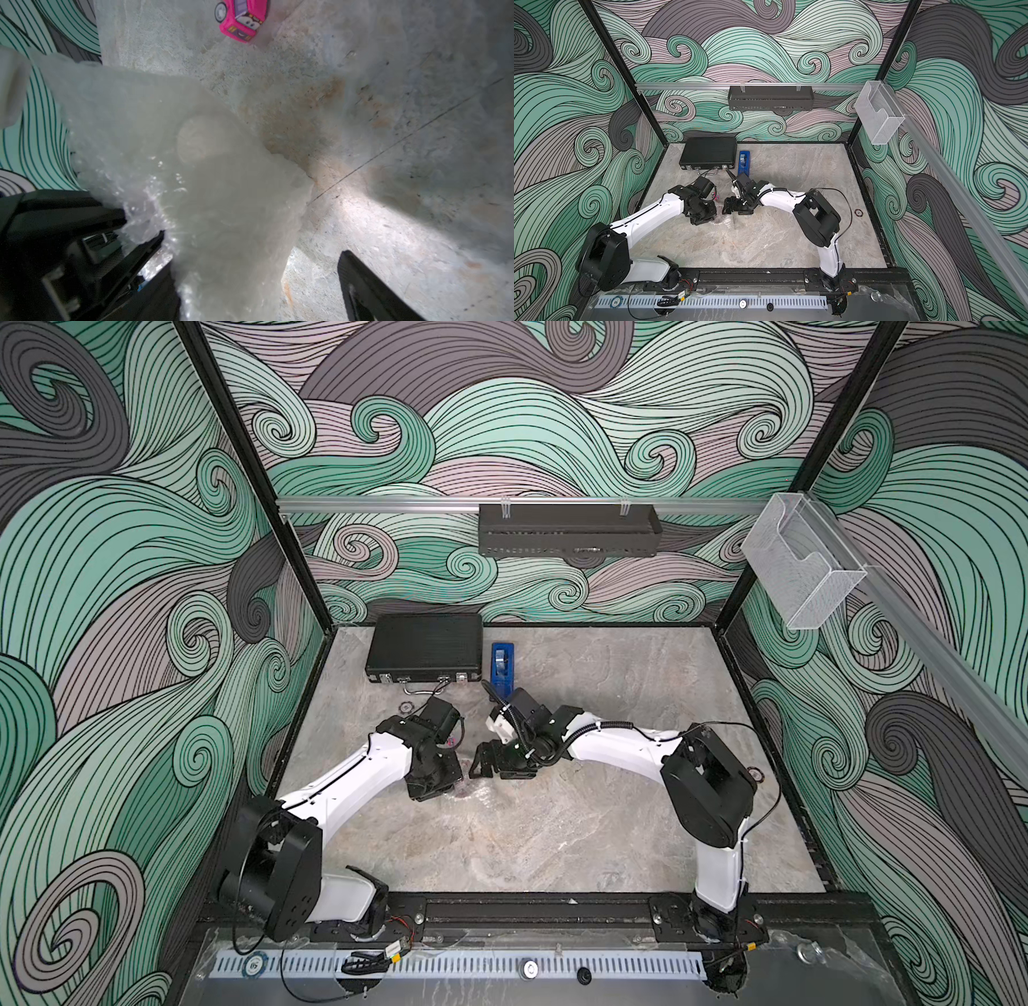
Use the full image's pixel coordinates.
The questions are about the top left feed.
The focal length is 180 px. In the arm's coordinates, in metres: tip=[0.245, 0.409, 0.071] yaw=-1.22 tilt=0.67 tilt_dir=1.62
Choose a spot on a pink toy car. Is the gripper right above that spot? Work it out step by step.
Pink toy car: pixel (241, 19)
Spot straight below the gripper: (309, 209)
Error right in the image ≈ -0.049 m
Error up in the image ≈ 0.126 m
Image right, in the arm's axes = (cos(yaw), sin(yaw)) = (cos(-1.22), sin(-1.22)) = (0.344, -0.939)
Image up, in the arm's axes = (-sin(yaw), cos(yaw)) = (0.939, 0.344)
Move = error right * image right + error up * image up = -0.049 * (0.344, -0.939) + 0.126 * (0.939, 0.344) = (0.101, 0.089) m
Goal = tip + move = (0.245, 0.409) + (0.101, 0.089) = (0.346, 0.498) m
Length of the move = sqrt(0.101^2 + 0.089^2) = 0.135 m
Lined up (within 0.02 m)? 0.135 >= 0.02, so no
